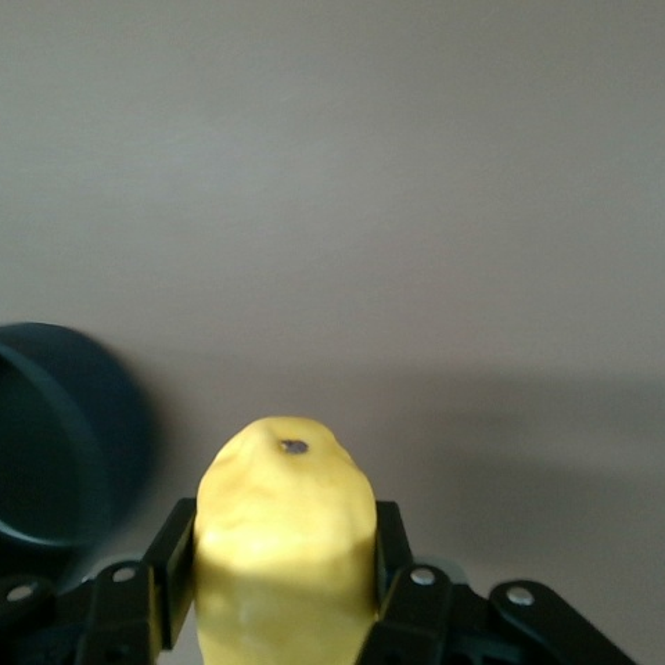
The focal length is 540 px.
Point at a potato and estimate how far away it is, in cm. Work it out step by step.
Pixel: (286, 547)
Edges: (193, 540), (378, 540)
Span in pixels = 378 − 193 = 185 px
True span ≈ 4.7 cm
Depth = focal length × true span ÷ span in pixels = 540 × 4.7 ÷ 185 = 13.7 cm
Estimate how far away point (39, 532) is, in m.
0.335
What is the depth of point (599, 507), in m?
0.324
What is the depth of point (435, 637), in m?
0.091
